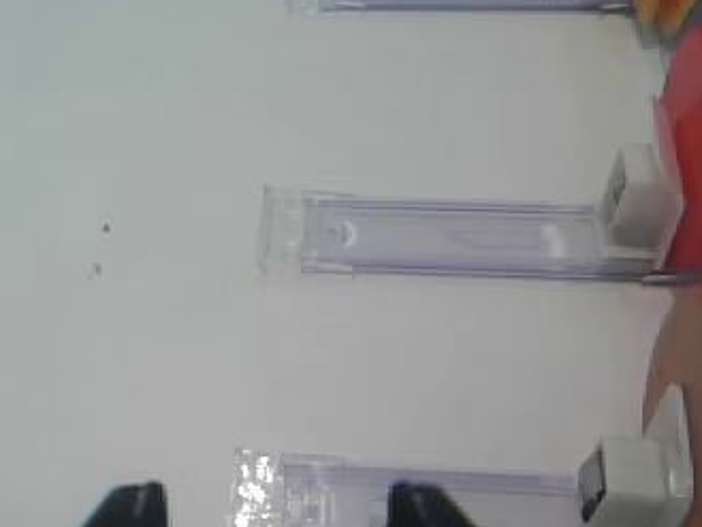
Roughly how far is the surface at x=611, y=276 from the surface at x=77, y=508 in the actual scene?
about 8.1 inches
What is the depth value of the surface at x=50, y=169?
about 16.7 inches
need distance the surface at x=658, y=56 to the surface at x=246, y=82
about 6.9 inches
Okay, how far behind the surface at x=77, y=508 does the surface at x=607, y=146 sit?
about 3.8 inches
